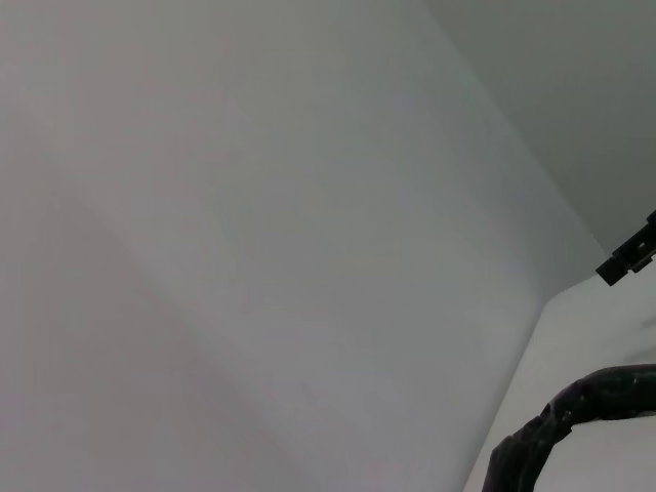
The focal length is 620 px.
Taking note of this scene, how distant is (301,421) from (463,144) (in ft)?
1.224

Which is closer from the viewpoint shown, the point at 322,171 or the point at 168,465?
the point at 168,465

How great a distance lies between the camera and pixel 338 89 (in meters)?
0.551

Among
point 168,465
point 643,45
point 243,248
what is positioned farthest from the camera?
point 643,45

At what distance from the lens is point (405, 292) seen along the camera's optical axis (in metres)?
0.507

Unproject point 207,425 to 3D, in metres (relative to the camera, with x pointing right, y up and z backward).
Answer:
(-0.064, -0.100, -0.354)

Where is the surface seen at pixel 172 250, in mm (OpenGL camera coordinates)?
(-91, -1, -382)

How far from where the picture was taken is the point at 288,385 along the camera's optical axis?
1.310 feet

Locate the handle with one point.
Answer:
(573, 411)

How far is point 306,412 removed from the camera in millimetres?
401

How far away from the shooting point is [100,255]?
1.151 ft

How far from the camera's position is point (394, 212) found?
0.536 meters

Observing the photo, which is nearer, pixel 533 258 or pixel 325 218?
pixel 325 218

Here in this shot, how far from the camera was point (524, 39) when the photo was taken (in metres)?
0.667

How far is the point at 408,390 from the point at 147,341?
20.8 cm

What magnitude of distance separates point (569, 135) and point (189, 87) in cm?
43.8

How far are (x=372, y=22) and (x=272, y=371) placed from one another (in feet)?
1.282

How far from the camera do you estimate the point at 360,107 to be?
56.2 cm
